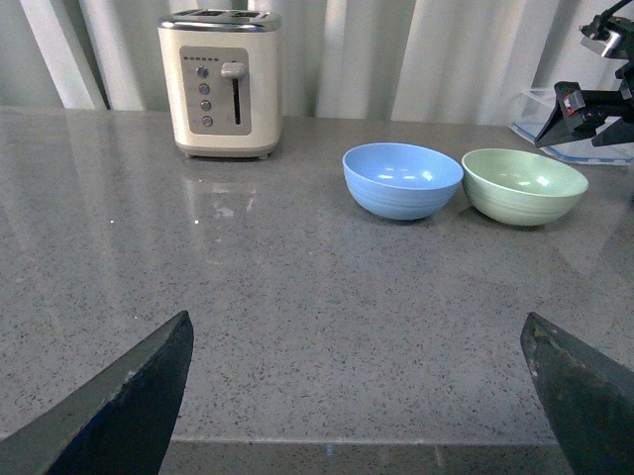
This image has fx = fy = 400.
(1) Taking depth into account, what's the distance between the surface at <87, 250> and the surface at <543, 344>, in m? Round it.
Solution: It comes to 0.39 m.
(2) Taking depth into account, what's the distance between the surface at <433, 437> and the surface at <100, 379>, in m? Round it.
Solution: It comes to 0.21 m.
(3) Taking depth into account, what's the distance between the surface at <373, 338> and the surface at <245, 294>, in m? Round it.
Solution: It comes to 0.11 m.
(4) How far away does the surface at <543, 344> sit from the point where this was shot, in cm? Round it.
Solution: Close to 9 cm.
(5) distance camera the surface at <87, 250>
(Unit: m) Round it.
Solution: The surface at <87, 250> sits about 0.37 m away.
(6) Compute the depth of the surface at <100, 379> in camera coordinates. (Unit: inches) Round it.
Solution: It's 3 in away.
